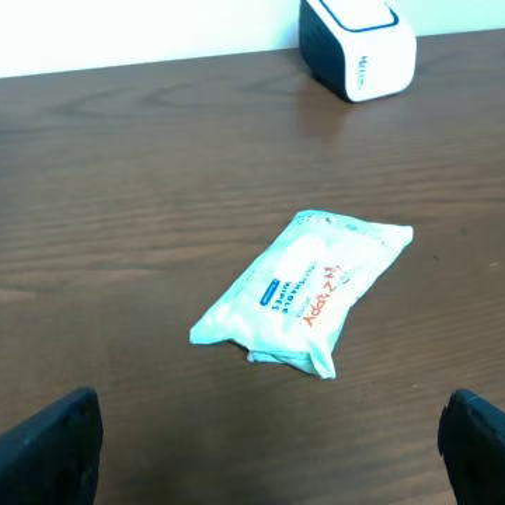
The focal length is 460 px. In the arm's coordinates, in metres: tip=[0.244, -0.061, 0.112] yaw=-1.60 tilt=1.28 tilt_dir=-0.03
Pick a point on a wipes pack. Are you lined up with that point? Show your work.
Wipes pack: at (279, 313)
Where the gripper would land if it went straight down: below the image
Gap right in the image: about 0.009 m
Gap up in the image: about 0.110 m
Image right, in the arm's axes = (cos(yaw), sin(yaw)) = (cos(-1.60), sin(-1.60)) = (-0.029, -1.000)
Image up, in the arm's axes = (-sin(yaw), cos(yaw)) = (1.000, -0.029)
Move = gap right * image right + gap up * image up = 0.009 * (-0.029, -1.000) + 0.110 * (1.000, -0.029) = (0.110, -0.012) m
Goal = tip + move = (0.244, -0.061) + (0.110, -0.012) = (0.354, -0.073) m
Distance to move = sqrt(0.110^2 + (-0.012)^2) = 0.111 m
Lined up (within 0.02 m)? 0.111 >= 0.02, so no
